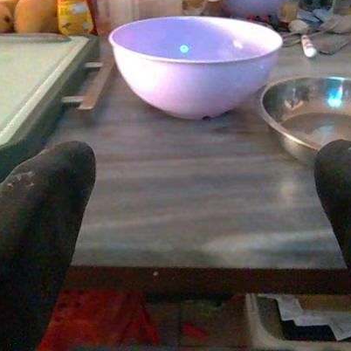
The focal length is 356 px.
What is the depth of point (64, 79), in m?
0.32
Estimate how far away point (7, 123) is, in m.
0.25
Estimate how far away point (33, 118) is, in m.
0.26
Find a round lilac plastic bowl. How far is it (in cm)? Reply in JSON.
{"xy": [198, 63], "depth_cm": 23.7}
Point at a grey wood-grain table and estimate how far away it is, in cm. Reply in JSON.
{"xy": [189, 203], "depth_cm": 21.1}
